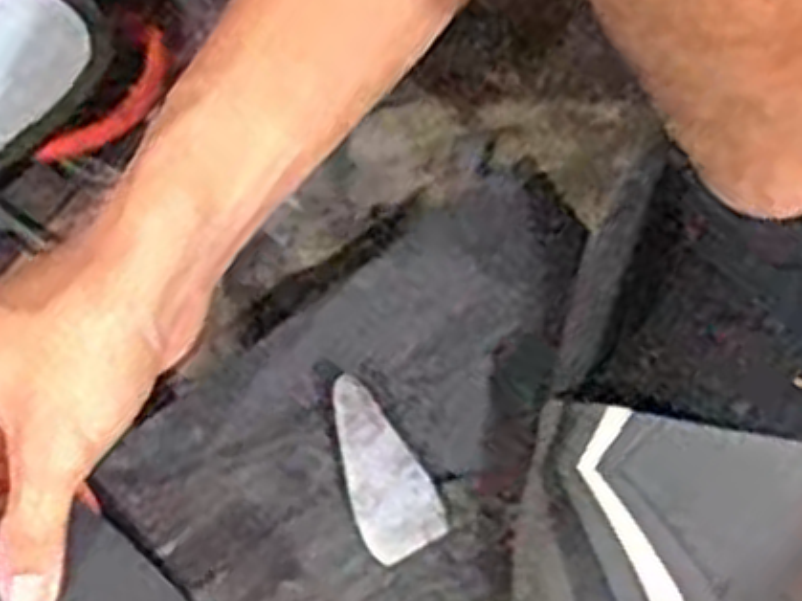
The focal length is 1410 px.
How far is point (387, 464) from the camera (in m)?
0.520
